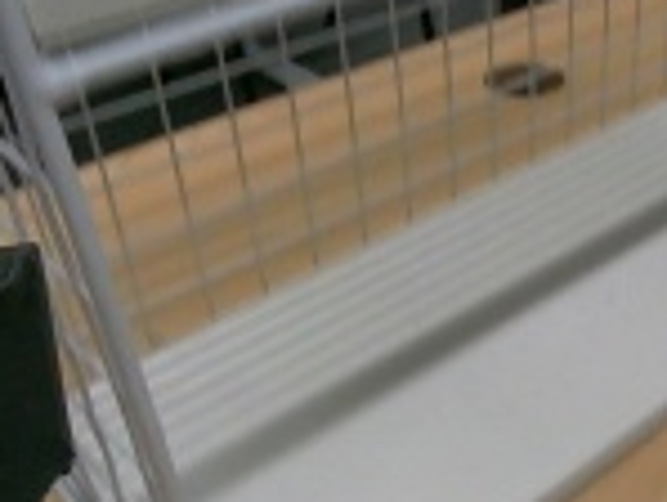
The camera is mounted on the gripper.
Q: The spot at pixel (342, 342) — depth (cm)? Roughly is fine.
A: 37 cm
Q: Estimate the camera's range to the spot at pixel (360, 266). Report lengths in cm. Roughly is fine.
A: 41 cm
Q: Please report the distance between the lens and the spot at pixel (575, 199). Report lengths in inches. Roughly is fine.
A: 17 in
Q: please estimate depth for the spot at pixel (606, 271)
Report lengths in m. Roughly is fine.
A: 0.39 m
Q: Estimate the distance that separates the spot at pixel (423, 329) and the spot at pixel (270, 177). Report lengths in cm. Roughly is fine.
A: 16 cm
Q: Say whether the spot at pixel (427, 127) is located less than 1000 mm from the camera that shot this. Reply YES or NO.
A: YES
